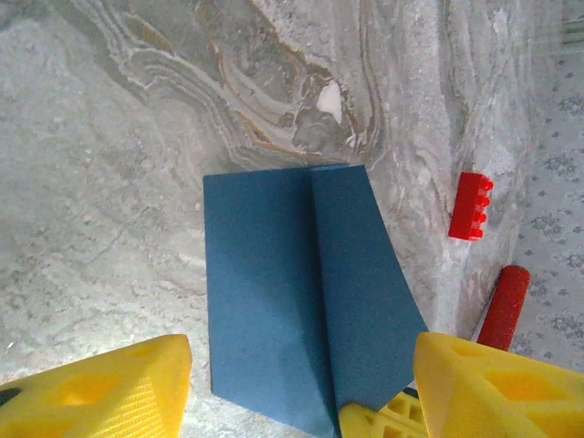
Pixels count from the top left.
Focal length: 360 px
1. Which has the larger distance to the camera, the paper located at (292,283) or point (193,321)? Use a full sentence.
Checking the paper located at (292,283) against point (193,321), the farther from the camera turns out to be the paper located at (292,283).
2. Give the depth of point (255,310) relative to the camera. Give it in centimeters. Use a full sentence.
Looking through the camera, point (255,310) is about 16.5 centimeters away.
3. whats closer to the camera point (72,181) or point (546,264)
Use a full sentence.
Comparing point (72,181) and point (546,264), the smaller distance from the camera belongs to point (72,181).
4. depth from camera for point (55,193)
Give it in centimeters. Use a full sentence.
The depth at point (55,193) is 9.8 centimeters.
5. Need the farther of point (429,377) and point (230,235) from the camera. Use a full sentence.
Of the two, point (429,377) and point (230,235), the farther is point (230,235).
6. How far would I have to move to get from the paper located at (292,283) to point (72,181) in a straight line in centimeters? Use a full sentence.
The real-world distance between the paper located at (292,283) and point (72,181) is approximately 10.9 centimeters.
